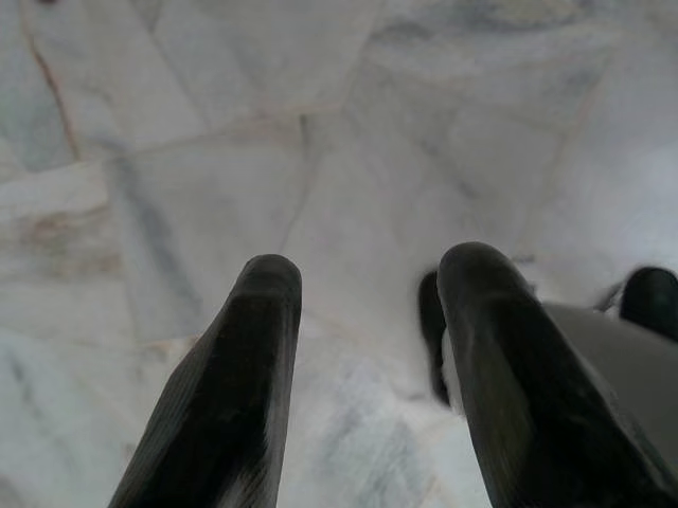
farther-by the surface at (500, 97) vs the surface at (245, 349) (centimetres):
54.4
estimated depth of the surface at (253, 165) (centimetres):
66.2
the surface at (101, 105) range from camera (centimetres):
70.4
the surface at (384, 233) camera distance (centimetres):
63.7
